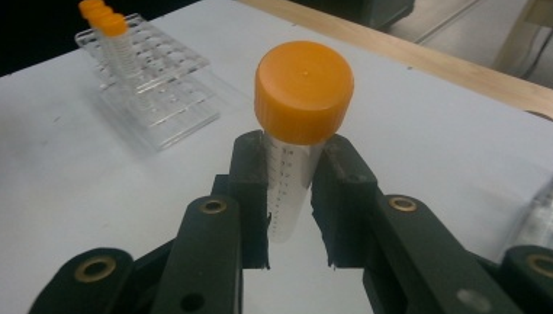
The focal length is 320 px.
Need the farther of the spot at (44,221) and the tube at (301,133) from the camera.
the spot at (44,221)
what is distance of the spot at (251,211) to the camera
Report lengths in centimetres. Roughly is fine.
8 centimetres
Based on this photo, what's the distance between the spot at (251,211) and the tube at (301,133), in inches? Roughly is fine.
1 inch
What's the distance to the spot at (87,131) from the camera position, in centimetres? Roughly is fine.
35 centimetres
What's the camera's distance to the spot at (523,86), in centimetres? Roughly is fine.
42 centimetres
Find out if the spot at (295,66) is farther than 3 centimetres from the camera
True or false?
true
